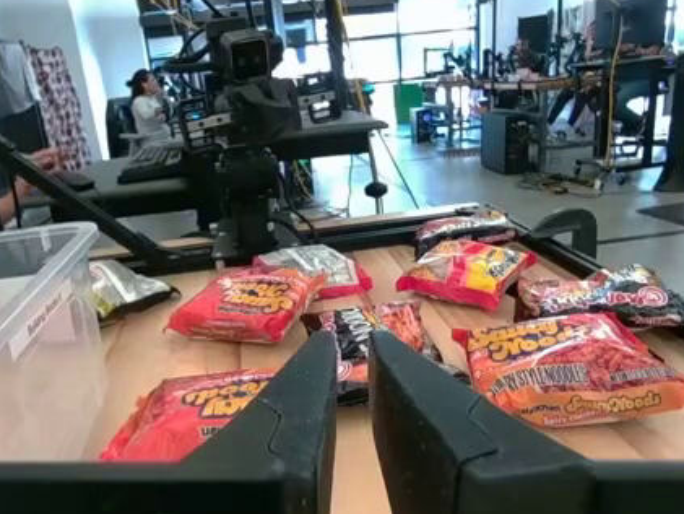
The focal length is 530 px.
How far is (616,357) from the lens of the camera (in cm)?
37.9

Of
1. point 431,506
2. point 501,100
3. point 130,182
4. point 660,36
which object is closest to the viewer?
point 431,506

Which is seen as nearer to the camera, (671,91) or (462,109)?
(671,91)

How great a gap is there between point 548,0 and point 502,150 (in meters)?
1.512

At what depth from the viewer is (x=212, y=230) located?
0.956 metres

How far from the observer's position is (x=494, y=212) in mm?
778

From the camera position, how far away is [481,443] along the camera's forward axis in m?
0.064

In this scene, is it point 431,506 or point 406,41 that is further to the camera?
point 406,41

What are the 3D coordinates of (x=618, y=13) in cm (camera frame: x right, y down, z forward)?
(218.2, -192.5, 432.4)

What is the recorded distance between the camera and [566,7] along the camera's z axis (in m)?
4.977

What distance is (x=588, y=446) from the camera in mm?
359

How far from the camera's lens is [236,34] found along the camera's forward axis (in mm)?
574

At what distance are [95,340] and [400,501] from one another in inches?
15.77

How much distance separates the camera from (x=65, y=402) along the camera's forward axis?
346mm

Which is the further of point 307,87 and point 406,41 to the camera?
point 406,41

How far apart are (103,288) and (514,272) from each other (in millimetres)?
473

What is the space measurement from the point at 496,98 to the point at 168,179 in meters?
5.005

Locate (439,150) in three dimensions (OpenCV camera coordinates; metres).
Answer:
(1.120, -1.234, 6.240)

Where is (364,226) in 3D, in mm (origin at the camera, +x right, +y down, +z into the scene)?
(35, -47, 845)

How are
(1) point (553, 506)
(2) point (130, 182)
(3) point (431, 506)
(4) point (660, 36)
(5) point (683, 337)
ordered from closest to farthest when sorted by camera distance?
(1) point (553, 506), (3) point (431, 506), (5) point (683, 337), (2) point (130, 182), (4) point (660, 36)

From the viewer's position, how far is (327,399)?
7.6cm

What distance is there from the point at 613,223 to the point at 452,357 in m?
3.716

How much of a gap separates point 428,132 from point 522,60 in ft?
4.038
